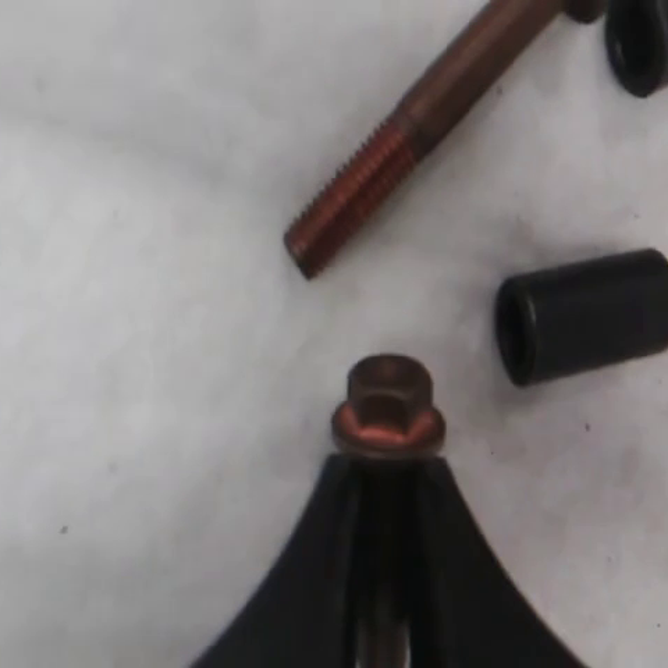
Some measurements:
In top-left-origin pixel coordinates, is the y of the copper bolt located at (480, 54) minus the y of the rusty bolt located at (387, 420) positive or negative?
negative
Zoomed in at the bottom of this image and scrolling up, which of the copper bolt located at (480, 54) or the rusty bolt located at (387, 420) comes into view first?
the rusty bolt
